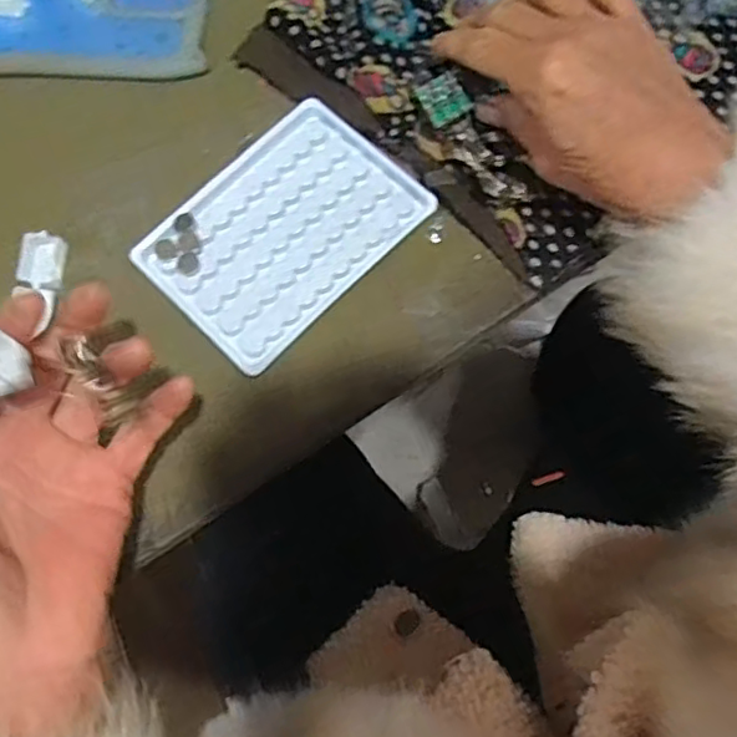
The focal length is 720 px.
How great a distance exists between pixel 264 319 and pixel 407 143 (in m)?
0.122

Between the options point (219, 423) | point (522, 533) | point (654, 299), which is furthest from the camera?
point (522, 533)

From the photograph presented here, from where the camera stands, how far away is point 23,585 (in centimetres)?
24.6

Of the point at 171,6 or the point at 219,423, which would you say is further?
the point at 171,6

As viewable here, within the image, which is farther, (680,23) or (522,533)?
(522,533)

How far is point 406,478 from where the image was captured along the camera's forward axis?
100.7 centimetres

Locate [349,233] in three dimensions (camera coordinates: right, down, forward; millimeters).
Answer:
(-10, -69, 366)

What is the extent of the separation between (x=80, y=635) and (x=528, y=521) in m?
0.295

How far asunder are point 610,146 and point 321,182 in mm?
148

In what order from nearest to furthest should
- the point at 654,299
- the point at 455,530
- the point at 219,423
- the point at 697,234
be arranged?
the point at 697,234 < the point at 654,299 < the point at 219,423 < the point at 455,530

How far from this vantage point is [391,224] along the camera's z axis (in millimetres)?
366

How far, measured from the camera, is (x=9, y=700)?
23.2 cm

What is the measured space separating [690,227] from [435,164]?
0.454 ft

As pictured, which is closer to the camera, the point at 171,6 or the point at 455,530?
the point at 171,6

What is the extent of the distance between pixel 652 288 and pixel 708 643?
0.143m

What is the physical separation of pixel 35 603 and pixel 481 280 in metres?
0.242

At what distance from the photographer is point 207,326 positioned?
352 millimetres

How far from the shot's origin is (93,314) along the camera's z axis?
28.7 centimetres

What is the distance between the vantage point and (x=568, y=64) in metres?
0.307

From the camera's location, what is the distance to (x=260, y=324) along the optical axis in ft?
1.156

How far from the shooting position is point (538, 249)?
35.8 centimetres

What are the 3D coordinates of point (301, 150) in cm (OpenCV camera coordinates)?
(-3.6, -11.7, 38.2)

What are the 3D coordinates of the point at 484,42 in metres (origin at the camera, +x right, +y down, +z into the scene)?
(0.055, -0.153, 0.336)
